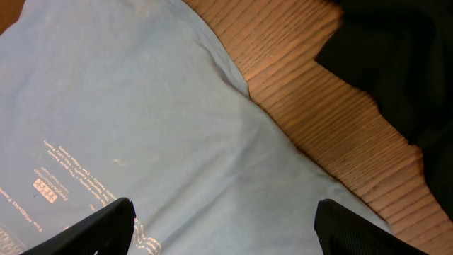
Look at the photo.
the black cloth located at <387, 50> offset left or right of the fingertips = 14.8 centimeters to the right
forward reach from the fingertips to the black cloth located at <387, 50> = 14.6 centimeters
